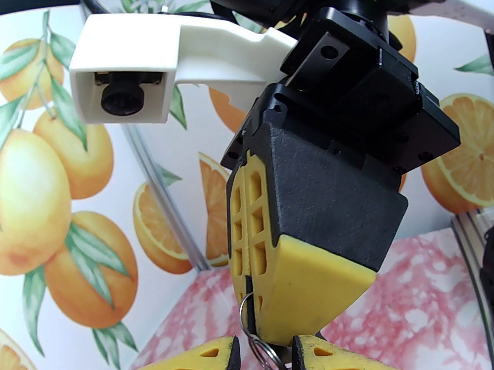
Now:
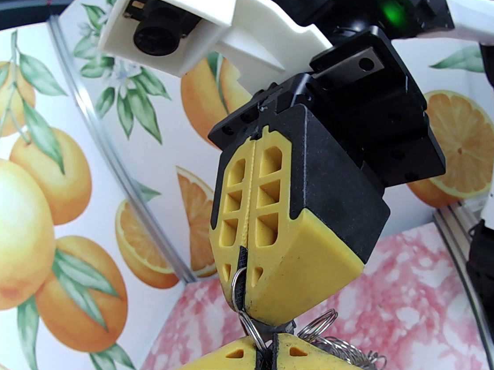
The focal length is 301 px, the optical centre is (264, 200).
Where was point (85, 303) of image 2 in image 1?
[95, 279]
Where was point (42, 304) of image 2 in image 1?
[50, 274]
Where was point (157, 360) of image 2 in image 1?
[160, 343]
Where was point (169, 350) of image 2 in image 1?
[173, 334]
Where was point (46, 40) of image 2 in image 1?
[78, 21]
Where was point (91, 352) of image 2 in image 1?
[94, 328]
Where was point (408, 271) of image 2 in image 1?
[421, 273]
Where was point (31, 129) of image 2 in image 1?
[57, 105]
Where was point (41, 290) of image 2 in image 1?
[51, 261]
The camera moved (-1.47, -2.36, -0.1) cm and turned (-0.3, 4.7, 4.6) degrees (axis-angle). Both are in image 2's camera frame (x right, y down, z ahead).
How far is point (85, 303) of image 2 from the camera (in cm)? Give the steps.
Same point in image 1: (95, 279)
Lens distortion: too large to triangulate
Depth ≈ 54.6 cm
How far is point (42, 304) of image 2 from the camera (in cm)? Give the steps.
Same point in image 1: (50, 274)
Lens distortion: too large to triangulate
Depth ≈ 44.0 cm
